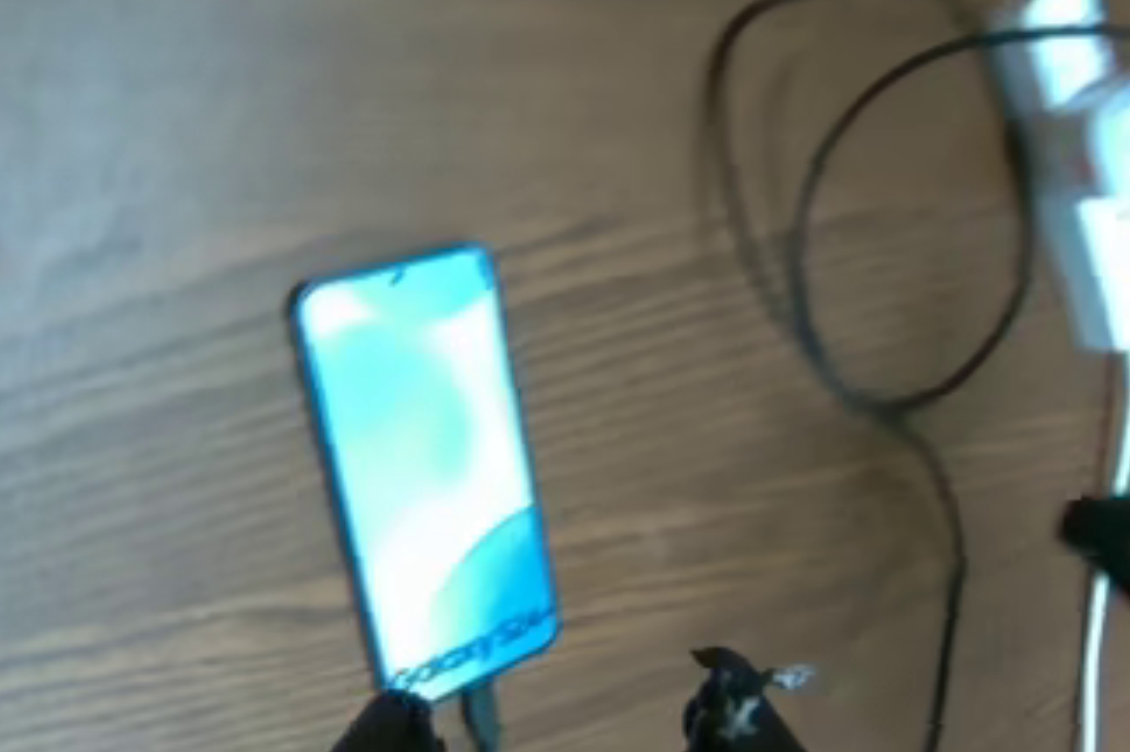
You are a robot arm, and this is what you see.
Suppose the arm on whichever side of the frame is closer handles the white adapter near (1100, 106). Is that the right-side arm?
A) yes B) no
A
Which way could the white adapter slide in the image and risk hitting the phone, right or left?
A) right B) left
B
